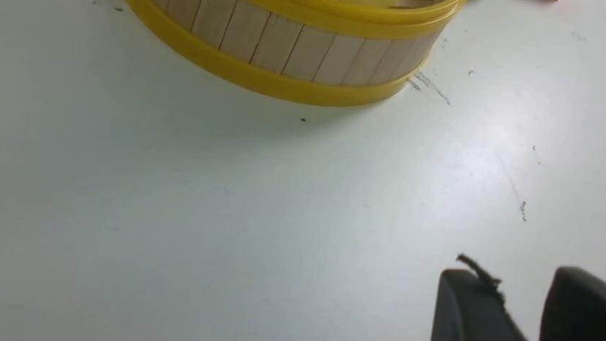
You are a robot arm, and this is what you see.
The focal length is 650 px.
[request] Quick one: pixel column 408, row 207 or pixel column 567, row 311, which is farther out from the camera?
(A) pixel column 567, row 311 (B) pixel column 408, row 207
[reply] (B) pixel column 408, row 207
[request] Quick one: pixel column 545, row 334 or pixel column 16, row 91, which is farther out from the camera?
(A) pixel column 16, row 91 (B) pixel column 545, row 334
[reply] (A) pixel column 16, row 91
[request] Quick one: pixel column 34, row 143 or pixel column 302, row 70, which is farther out from the camera?
(A) pixel column 302, row 70 (B) pixel column 34, row 143
[reply] (A) pixel column 302, row 70
[request] Quick one: depth of pixel column 487, row 196?
(A) 19.3 centimetres (B) 39.6 centimetres (C) 9.4 centimetres
[reply] (B) 39.6 centimetres
[request] Now find how far pixel column 302, row 70 is from pixel column 487, row 196.
(A) 7.5 centimetres (B) 4.2 centimetres (C) 24.1 centimetres (D) 13.5 centimetres
[reply] (D) 13.5 centimetres
[request] What's the distance between pixel column 545, row 334 and pixel column 408, row 207?
(A) 36.1 centimetres (B) 24.5 centimetres
[reply] (B) 24.5 centimetres
[request] If I drew a straight line from pixel column 16, row 91 to pixel column 34, row 143, how long would it be?
(A) 0.7 centimetres (B) 1.6 centimetres (C) 7.3 centimetres (D) 3.4 centimetres
[reply] (D) 3.4 centimetres
